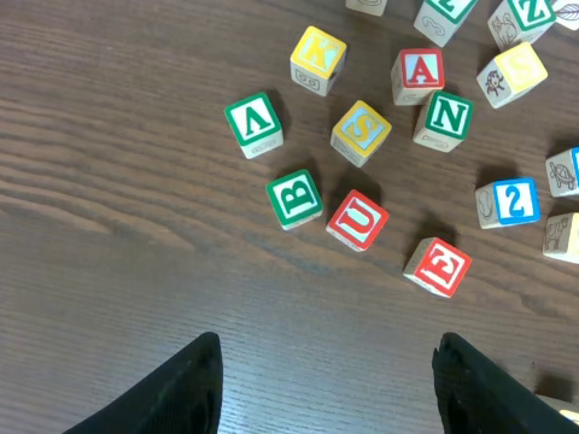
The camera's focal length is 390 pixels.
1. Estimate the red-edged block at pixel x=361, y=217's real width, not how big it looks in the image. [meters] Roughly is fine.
0.03 meters
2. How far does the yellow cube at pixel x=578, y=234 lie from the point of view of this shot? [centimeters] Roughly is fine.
26 centimeters
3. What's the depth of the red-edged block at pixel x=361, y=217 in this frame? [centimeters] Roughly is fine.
26 centimeters
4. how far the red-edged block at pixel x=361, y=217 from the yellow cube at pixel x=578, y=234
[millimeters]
148 millimeters
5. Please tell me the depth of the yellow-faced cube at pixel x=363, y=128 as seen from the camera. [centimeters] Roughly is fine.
26 centimeters
